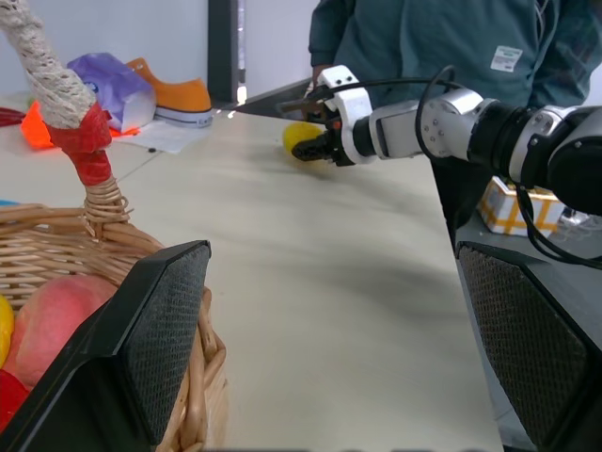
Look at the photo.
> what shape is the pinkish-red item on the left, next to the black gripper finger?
It's roundish, like a peach.
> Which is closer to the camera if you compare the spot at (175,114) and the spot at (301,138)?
the spot at (301,138)
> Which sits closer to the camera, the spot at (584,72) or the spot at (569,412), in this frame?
the spot at (569,412)
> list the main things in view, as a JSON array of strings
["wicker basket", "pinkish-red fruit", "robot arm", "yellow object in the arm's gripper", "table", "person in a dark green top", "purple and white packet", "orange item", "white box with yellow lines", "black gripper fingers"]
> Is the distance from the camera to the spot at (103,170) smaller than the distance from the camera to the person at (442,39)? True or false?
true
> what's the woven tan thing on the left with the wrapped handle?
It's a wicker basket.
